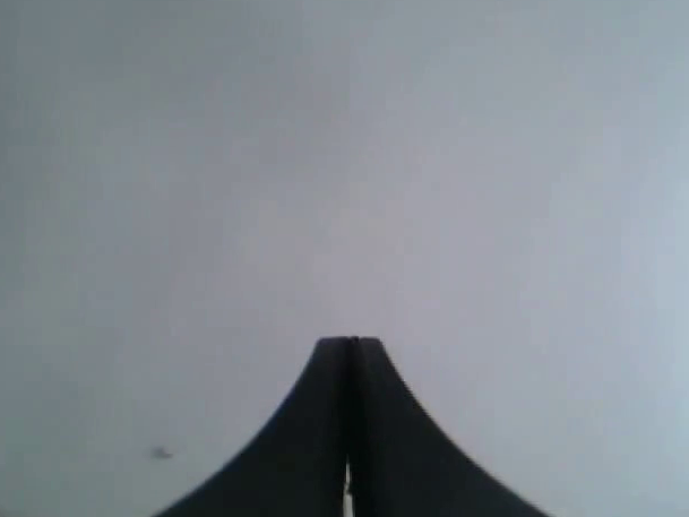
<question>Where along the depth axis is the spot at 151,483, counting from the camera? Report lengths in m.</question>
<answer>0.584 m</answer>
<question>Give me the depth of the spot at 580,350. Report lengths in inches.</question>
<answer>23.2 in</answer>
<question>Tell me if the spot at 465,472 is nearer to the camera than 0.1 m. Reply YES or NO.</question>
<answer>YES</answer>
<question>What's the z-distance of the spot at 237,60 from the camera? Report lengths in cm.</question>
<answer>53.0 cm</answer>
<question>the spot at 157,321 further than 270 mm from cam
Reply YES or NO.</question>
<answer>YES</answer>
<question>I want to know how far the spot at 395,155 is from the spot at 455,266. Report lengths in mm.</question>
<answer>129 mm</answer>
